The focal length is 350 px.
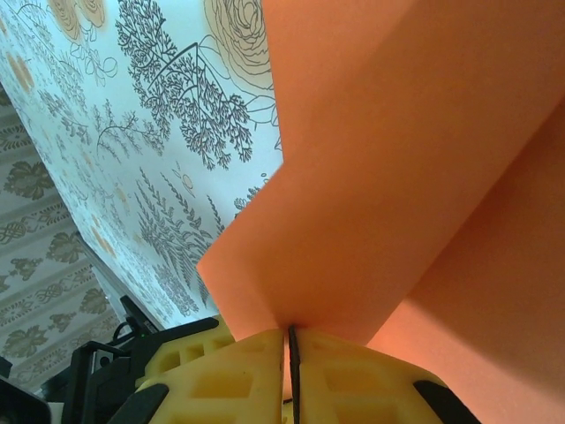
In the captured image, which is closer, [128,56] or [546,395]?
[546,395]

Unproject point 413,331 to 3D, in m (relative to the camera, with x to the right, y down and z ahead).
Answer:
(0.037, 0.034, 0.098)

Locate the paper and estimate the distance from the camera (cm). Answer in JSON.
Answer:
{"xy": [397, 159], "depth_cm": 7.1}

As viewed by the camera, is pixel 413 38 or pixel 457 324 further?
pixel 457 324

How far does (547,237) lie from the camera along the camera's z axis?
64 millimetres

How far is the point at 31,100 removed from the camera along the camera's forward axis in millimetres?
346

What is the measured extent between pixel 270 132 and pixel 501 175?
6.1 centimetres

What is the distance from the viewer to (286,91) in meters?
0.088

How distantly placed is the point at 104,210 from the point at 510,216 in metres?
0.344

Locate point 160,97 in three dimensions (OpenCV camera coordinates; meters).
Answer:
(-0.052, -0.047, 0.142)

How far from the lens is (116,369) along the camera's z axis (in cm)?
15.1

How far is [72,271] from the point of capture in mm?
664

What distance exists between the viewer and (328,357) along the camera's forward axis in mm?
72

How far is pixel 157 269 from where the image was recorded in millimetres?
288

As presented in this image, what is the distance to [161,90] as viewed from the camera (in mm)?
139

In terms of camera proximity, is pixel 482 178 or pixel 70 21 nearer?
pixel 482 178

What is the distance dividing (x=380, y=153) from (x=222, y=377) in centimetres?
5.6

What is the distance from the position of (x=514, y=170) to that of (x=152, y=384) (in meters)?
0.078
